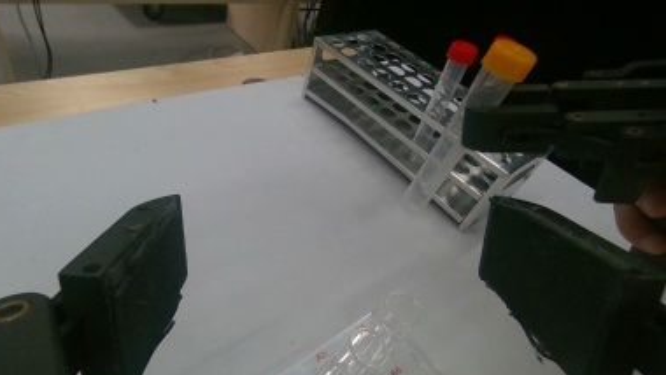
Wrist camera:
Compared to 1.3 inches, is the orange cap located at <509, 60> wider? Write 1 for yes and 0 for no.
0
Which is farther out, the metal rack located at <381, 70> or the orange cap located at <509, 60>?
metal rack
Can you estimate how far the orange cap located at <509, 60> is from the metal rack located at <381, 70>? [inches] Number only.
9
